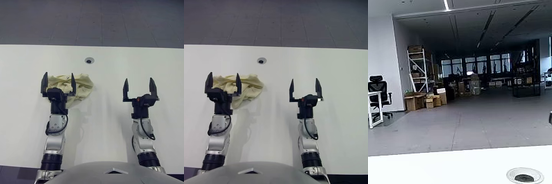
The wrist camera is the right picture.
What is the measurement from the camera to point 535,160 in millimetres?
437

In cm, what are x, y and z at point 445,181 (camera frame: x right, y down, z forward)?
(-2.7, 16.5, 37.6)

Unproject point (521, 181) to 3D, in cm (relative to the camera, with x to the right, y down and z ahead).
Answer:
(10.6, 15.5, 34.9)

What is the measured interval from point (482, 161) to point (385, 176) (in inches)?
8.12

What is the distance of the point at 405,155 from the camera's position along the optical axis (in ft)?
1.778

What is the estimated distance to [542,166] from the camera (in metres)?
0.403

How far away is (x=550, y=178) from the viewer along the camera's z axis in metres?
0.350

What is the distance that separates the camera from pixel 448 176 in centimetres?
39.2

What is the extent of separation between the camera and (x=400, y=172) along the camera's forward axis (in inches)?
17.08

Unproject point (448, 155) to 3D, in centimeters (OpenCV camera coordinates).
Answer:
(-3.0, 16.0, 51.8)

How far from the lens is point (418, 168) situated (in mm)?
448

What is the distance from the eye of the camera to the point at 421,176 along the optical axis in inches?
15.94

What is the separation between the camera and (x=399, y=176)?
1.356ft
